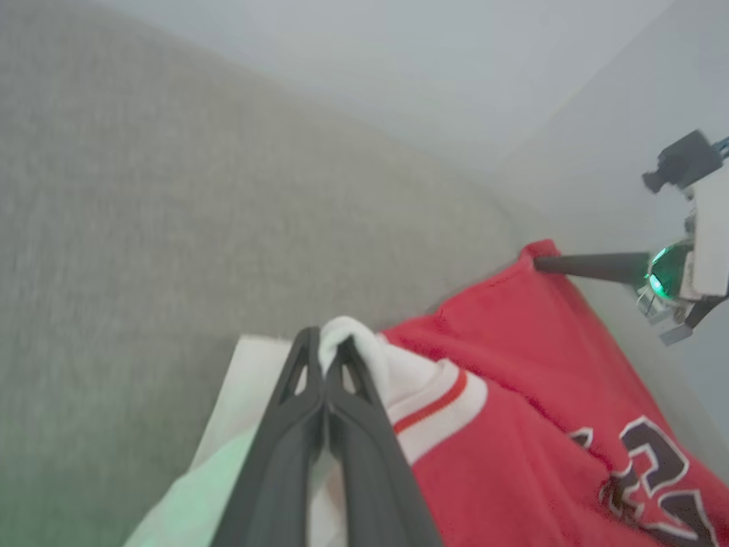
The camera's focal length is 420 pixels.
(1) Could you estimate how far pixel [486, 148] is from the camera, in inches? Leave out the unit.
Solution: 27.0
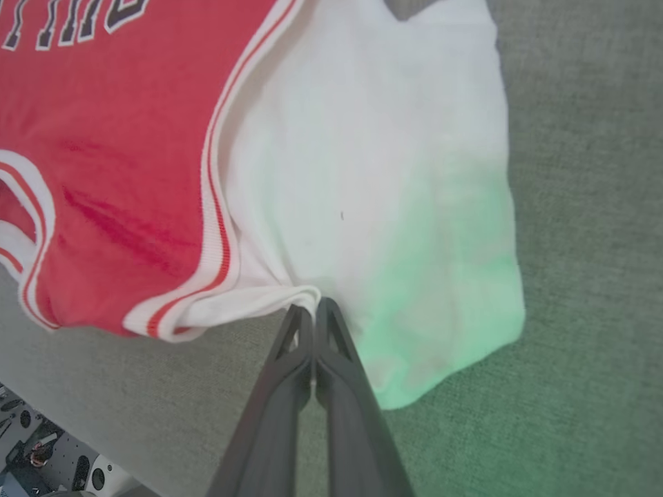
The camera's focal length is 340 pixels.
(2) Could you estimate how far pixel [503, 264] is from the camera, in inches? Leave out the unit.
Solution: 4.2
